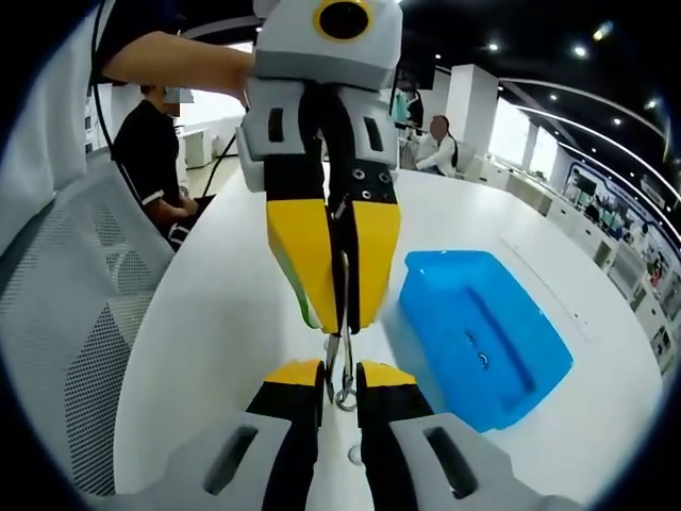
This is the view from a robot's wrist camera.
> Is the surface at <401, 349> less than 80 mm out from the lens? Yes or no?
No.
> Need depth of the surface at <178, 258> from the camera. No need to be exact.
235 mm or so.
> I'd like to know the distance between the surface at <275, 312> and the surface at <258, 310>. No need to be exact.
I get 16 mm.
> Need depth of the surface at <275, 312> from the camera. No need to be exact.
Roughly 195 mm from the viewpoint.
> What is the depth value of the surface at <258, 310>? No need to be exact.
194 mm, roughly.
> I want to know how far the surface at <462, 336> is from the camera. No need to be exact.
Somewhere near 129 mm.
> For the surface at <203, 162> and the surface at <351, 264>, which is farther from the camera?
The more distant is the surface at <203, 162>.
